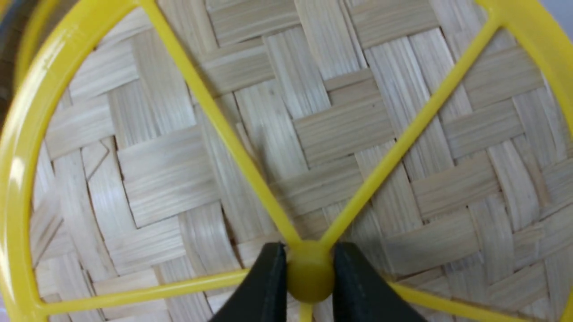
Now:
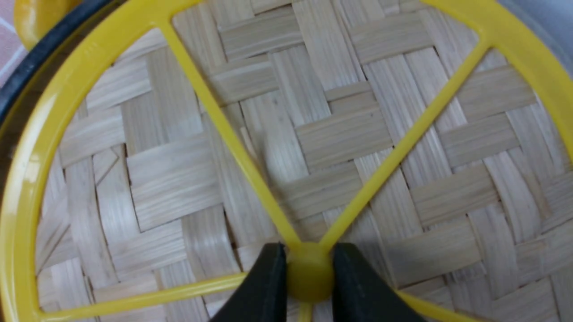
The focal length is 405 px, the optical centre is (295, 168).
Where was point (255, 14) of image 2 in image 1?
out of view
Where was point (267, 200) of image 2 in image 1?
moved
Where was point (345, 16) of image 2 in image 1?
out of view
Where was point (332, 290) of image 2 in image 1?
on the gripper
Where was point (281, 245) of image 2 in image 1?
on the gripper
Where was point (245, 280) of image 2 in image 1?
on the gripper
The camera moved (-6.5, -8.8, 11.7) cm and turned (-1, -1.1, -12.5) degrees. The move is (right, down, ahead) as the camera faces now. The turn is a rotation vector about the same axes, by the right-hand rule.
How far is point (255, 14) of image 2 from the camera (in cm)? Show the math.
Same point in image 1: out of view, so can't triangulate
Estimated depth ≈ 12.9 cm
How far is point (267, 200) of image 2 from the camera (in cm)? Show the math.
Same point in image 1: it moved, so can't triangulate
Estimated depth ≈ 12.1 cm
